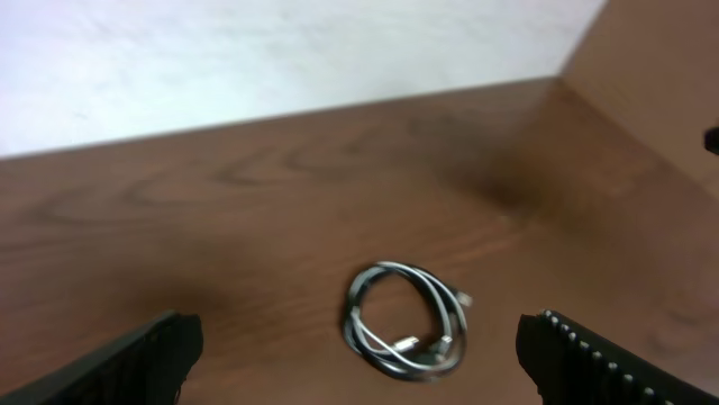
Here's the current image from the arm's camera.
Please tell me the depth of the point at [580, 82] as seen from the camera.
36 inches
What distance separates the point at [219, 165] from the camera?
19 inches
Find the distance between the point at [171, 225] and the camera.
16 inches
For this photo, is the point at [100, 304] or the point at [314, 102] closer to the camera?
the point at [100, 304]
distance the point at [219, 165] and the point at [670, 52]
36 inches
